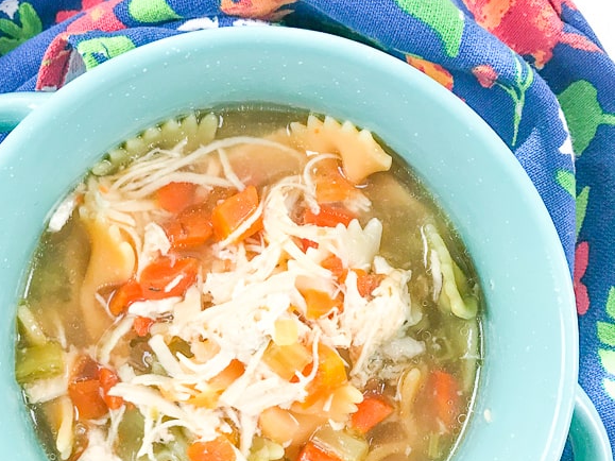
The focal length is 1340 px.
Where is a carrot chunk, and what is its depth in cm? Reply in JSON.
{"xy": [325, 375], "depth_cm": 29.9}
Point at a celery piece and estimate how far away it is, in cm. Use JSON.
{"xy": [341, 444], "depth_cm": 30.7}
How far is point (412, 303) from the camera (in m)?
0.306
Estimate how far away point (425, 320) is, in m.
0.308
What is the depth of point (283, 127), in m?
0.302
